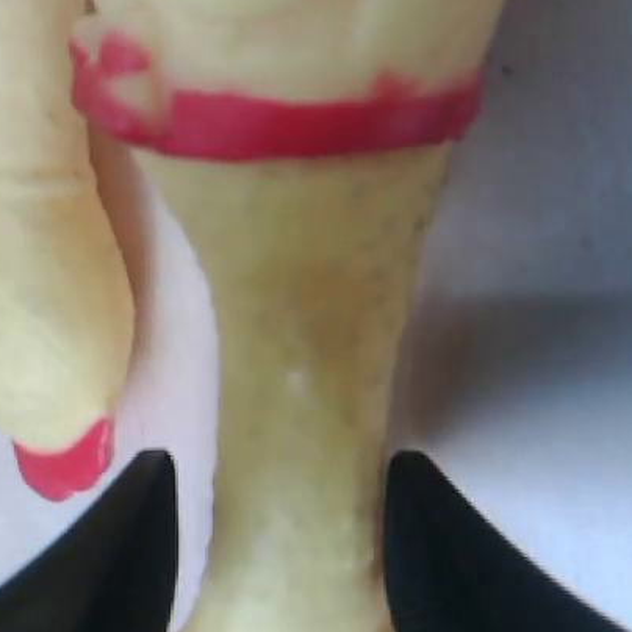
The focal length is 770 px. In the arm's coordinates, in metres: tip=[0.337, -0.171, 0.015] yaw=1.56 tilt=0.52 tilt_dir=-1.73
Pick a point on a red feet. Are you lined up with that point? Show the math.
Red feet: pixel (55, 474)
Spot straight below the gripper: (285, 504)
Gap right in the picture ~ -0.062 m
Gap up in the picture ~ -0.018 m, ignoring height (the point only appears above the landing spot because of the viewpoint)
Picture right, in the arm's axes = (cos(yaw), sin(yaw)) = (cos(1.56), sin(1.56)) = (0.011, 1.000)
Picture up, in the arm's axes = (-sin(yaw), cos(yaw)) = (-1.000, 0.011)
Move = gap right * picture right + gap up * picture up = -0.062 * (0.011, 1.000) + (-0.018) * (-1.000, 0.011) = (0.017, -0.062) m
Goal = tip + move = (0.337, -0.171) + (0.017, -0.062) = (0.354, -0.233) m
Distance to move = sqrt(0.017**2 + (-0.062)**2) = 0.064 m
Lined up (within 0.02 m)? 0.064 >= 0.02, so no
